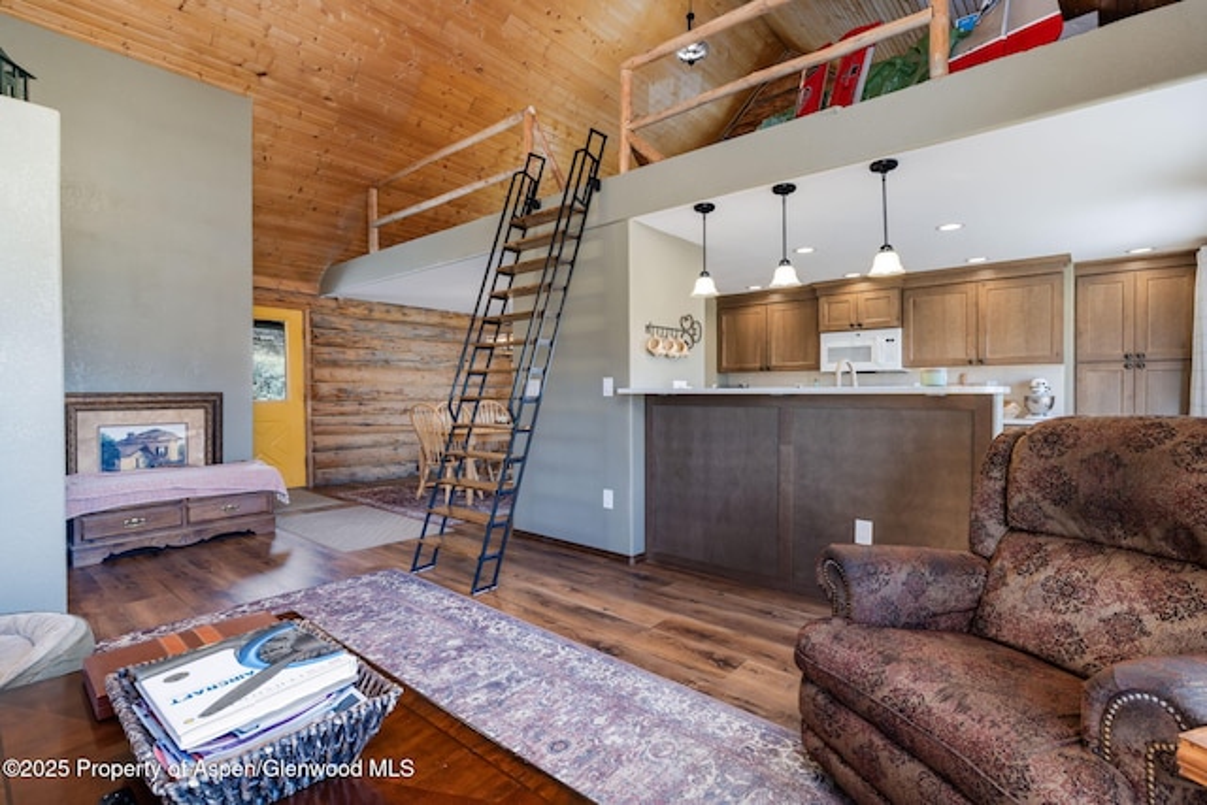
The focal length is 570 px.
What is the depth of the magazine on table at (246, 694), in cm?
95.2
